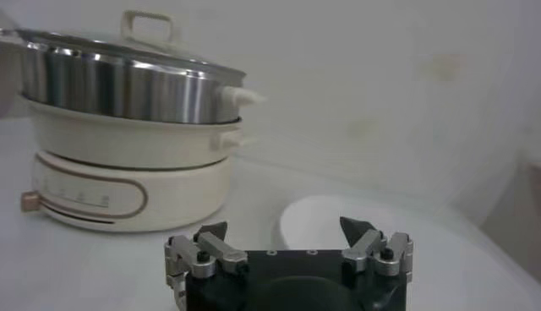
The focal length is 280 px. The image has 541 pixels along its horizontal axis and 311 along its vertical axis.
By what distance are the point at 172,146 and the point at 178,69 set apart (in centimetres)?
8.8

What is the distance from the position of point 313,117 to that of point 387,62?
0.221 metres

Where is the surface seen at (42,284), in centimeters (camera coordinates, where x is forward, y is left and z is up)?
(26.2, 21.8, -11.7)

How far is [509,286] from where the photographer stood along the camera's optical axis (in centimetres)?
36.8

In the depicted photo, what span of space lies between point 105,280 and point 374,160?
0.634 m

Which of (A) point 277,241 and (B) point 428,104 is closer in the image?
(A) point 277,241

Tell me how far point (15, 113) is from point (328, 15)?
40.66 inches

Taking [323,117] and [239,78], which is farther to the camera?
[323,117]

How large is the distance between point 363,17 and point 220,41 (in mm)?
371

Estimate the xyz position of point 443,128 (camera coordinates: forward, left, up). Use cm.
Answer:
(68.3, -42.2, 7.9)

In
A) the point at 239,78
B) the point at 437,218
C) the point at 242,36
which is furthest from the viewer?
the point at 242,36

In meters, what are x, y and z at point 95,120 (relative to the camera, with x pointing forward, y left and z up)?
(0.292, 0.187, 0.043)

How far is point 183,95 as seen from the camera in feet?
1.044

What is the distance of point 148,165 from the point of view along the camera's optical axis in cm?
32.6

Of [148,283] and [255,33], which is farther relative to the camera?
[255,33]

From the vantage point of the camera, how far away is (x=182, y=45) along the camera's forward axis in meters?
0.765

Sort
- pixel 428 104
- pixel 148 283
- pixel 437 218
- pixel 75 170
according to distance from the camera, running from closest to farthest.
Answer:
pixel 148 283 < pixel 75 170 < pixel 437 218 < pixel 428 104

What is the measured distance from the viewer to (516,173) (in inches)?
26.62

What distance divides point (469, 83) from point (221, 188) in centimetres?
63.3

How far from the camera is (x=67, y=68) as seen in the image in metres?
0.276

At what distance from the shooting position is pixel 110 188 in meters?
0.320

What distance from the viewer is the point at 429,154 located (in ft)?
2.295

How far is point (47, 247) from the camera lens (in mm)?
311
